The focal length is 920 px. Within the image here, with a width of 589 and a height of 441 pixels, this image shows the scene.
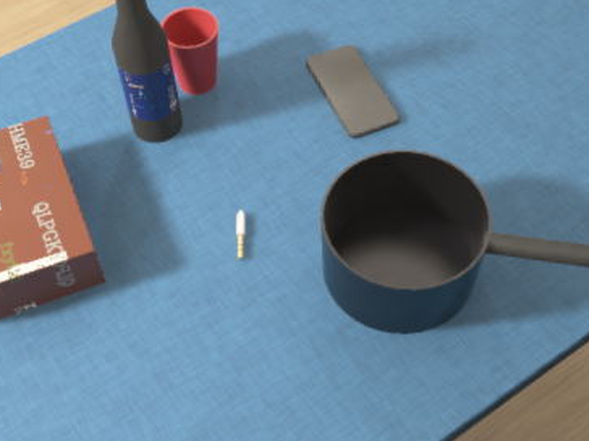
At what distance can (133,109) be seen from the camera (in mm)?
1057

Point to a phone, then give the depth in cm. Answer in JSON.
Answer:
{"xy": [351, 91], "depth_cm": 112.8}

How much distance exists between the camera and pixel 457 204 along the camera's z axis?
0.985 m

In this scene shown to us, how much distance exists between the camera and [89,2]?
7.500ft

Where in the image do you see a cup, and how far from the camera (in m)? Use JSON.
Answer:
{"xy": [196, 58], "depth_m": 1.080}

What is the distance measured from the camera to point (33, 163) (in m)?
1.002

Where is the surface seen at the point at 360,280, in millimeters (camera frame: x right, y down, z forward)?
(63, 57, 882)

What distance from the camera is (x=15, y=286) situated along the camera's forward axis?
93.3 cm

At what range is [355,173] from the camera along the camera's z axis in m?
0.966

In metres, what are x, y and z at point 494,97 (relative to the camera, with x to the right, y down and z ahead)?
(0.245, -0.150, 1.128)

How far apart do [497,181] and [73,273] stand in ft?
1.582

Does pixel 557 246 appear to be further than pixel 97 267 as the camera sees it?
No

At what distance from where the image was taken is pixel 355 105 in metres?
1.114

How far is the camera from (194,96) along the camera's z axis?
1139 millimetres

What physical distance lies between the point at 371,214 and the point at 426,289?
179 mm

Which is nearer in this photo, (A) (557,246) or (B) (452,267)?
(A) (557,246)

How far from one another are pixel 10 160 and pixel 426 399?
0.510 meters

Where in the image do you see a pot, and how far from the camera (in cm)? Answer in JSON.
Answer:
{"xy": [427, 241], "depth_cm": 100.6}

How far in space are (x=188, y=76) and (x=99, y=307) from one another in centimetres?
30.8
